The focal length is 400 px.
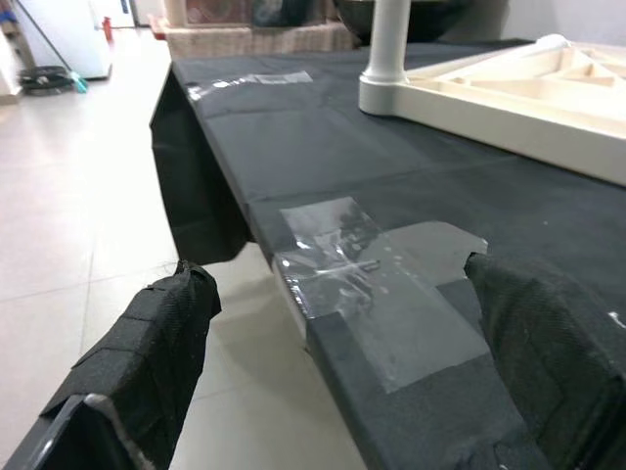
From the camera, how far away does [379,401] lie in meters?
0.161

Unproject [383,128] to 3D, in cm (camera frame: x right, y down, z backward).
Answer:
(7.1, -11.4, -42.5)

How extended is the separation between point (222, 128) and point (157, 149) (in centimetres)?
43.7

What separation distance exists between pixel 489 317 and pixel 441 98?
372mm

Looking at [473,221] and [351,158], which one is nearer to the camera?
[473,221]

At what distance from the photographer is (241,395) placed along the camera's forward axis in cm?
87.4

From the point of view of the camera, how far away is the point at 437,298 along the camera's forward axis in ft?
0.692

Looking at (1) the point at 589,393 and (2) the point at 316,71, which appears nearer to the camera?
(1) the point at 589,393

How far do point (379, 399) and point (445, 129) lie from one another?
337 mm

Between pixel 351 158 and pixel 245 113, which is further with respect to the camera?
pixel 245 113

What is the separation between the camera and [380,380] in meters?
0.169

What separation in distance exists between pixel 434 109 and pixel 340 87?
171 mm

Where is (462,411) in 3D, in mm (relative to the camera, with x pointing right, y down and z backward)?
(57, 70, -156)

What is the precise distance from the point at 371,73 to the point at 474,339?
0.356 m

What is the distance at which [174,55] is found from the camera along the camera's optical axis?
3.577 feet

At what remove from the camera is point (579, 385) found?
0.065 meters

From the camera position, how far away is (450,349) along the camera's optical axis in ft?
0.600

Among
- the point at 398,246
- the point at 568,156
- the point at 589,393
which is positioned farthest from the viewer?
the point at 568,156

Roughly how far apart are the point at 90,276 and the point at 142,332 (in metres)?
1.343

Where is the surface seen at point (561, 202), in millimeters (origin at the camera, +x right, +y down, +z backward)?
(187, -25, -302)

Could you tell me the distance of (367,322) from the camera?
19.7 cm

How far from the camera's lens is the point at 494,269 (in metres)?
0.093

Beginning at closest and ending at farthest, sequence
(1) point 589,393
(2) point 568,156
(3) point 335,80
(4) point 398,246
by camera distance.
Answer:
(1) point 589,393 → (4) point 398,246 → (2) point 568,156 → (3) point 335,80
